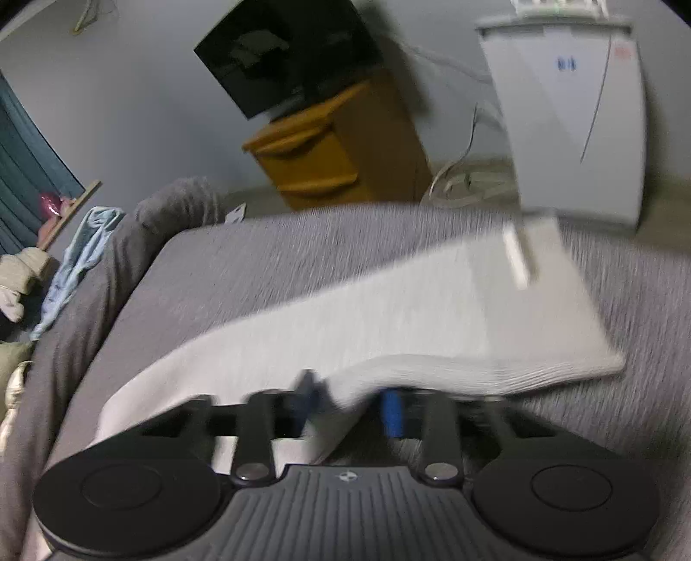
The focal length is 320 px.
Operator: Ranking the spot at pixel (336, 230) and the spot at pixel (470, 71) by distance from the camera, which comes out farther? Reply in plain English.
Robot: I'd go with the spot at pixel (470, 71).
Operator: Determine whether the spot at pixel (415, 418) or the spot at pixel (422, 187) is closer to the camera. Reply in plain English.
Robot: It's the spot at pixel (415, 418).
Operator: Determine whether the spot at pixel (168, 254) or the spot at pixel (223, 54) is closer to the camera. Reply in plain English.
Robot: I'd say the spot at pixel (168, 254).
